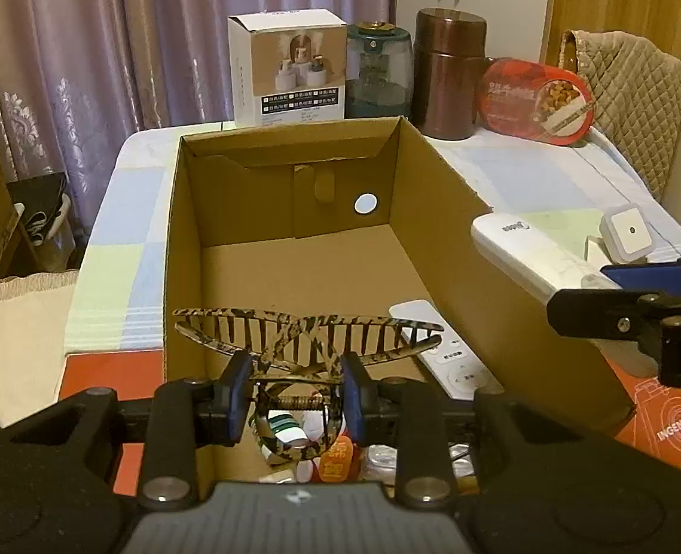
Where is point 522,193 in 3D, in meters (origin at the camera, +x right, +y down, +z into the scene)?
(0.246, -0.108, 0.558)

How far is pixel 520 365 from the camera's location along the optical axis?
0.28m

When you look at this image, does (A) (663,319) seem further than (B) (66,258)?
No

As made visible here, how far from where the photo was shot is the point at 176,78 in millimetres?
1293

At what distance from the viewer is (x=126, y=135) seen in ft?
4.61

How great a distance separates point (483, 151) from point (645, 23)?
1.934 ft

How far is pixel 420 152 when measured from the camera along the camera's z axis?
0.38 meters

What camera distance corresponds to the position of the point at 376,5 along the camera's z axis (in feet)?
4.30

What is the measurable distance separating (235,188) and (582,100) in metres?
0.59

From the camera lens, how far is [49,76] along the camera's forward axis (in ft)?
3.84

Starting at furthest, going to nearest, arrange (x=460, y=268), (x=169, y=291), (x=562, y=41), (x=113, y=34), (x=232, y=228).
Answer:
(x=113, y=34) → (x=562, y=41) → (x=232, y=228) → (x=460, y=268) → (x=169, y=291)

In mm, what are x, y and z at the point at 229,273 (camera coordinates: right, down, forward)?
(-106, -3, 421)

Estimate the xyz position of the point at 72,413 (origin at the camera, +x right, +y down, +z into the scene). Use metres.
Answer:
(-0.057, 0.030, 0.081)

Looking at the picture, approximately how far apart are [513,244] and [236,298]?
0.888 ft

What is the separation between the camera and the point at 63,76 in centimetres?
117.8

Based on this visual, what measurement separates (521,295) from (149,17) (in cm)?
134.1

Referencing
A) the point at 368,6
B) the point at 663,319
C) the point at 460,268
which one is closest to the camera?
the point at 663,319

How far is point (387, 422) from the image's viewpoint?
10.1 cm

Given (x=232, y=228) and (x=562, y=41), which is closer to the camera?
(x=232, y=228)

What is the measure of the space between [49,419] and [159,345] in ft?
0.97

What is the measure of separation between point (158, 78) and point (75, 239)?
696mm

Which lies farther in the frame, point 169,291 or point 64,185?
point 64,185

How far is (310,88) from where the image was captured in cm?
55.1
